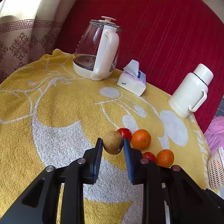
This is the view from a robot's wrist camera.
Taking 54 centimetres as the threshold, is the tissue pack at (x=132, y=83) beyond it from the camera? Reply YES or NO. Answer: NO
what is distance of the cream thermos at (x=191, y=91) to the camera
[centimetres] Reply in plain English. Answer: The camera is separated from the cream thermos at (x=191, y=91) by 32.4 centimetres.
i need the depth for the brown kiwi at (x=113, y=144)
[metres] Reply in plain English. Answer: Along the camera's viewing axis, the brown kiwi at (x=113, y=144) is 0.114 metres out.
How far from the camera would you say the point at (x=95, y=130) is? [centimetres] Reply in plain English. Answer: The distance from the camera to the point at (x=95, y=130) is 19.3 centimetres.
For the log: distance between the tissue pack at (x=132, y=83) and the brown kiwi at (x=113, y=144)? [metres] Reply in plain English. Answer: In the real scene, the tissue pack at (x=132, y=83) and the brown kiwi at (x=113, y=144) are separated by 0.262 metres, point to point.
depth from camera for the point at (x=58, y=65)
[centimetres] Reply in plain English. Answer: In this image, the depth of the point at (x=58, y=65) is roughly 30.8 centimetres.
